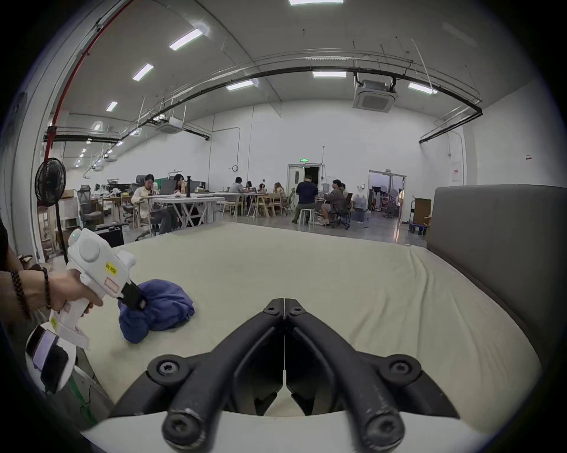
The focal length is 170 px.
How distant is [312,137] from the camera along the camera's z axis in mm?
6601

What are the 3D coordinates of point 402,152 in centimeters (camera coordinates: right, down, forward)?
(514.8, -323.1, 560.5)

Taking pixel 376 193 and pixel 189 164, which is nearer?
pixel 376 193

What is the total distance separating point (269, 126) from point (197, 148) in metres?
4.507

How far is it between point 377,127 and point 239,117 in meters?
6.643

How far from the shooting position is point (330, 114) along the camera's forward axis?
6.156 meters

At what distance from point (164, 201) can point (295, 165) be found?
6.574 meters

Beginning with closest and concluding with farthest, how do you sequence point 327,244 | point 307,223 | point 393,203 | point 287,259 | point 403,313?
point 403,313, point 287,259, point 327,244, point 307,223, point 393,203

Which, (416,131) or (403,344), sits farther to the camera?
(416,131)

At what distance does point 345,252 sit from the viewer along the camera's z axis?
971mm

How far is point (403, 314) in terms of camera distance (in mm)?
382

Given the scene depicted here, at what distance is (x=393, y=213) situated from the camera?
6555 millimetres

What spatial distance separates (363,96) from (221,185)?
7.409 m

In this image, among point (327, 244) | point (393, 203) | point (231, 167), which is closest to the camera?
point (327, 244)

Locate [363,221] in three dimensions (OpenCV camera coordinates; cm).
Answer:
(293.6, -17.1, 566.7)

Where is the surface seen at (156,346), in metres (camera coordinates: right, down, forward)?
(-0.277, 0.264, 0.233)

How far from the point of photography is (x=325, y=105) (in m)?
6.111

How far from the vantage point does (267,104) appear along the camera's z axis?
22.191 ft

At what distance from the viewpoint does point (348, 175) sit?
6524 millimetres

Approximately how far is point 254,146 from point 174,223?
6.325 meters

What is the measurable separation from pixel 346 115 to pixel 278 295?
7.974 m

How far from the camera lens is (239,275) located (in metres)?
0.627

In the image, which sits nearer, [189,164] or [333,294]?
[333,294]
